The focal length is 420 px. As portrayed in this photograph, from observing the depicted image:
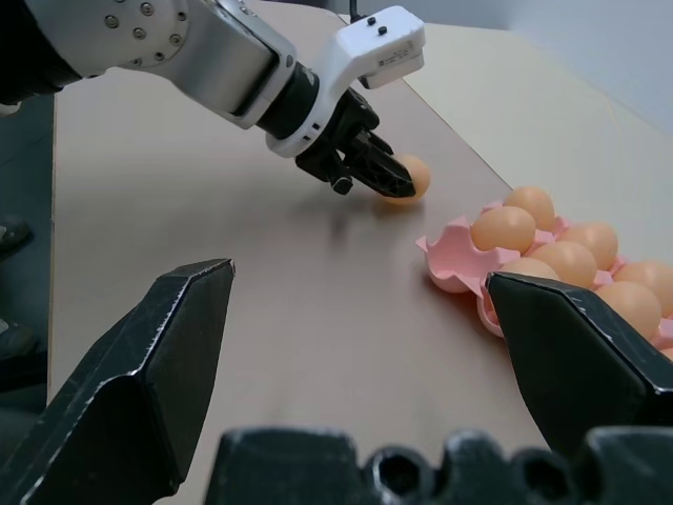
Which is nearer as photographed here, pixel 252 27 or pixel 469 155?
pixel 252 27

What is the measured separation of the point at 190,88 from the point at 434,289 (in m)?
0.20

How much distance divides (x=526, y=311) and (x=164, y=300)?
71 mm

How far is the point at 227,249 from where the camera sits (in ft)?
0.91

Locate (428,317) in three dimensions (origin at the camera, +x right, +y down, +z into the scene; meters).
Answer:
(0.064, 0.042, 0.270)

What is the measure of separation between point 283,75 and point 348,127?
57 millimetres

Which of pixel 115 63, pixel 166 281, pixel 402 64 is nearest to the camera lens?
pixel 166 281

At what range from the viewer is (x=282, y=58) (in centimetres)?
23.9

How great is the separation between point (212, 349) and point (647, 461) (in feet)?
0.24

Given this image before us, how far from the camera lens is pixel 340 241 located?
1.004ft

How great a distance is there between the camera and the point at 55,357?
0.664 ft

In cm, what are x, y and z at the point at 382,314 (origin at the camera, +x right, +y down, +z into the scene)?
(3.3, 3.9, 26.5)

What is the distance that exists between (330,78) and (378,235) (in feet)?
0.39

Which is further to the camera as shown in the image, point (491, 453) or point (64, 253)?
point (64, 253)

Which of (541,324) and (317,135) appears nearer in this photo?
(541,324)

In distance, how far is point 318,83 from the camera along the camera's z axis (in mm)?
263

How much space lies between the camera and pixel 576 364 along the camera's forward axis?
0.07 metres

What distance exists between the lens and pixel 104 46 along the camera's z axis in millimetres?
197

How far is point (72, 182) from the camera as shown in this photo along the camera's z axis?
0.29 meters

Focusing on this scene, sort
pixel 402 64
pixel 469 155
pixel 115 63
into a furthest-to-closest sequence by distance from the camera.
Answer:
pixel 469 155, pixel 402 64, pixel 115 63

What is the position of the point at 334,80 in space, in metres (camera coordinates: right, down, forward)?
(0.003, -0.106, 0.254)

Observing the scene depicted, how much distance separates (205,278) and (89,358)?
0.087 ft

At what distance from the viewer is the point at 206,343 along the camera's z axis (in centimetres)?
8.2
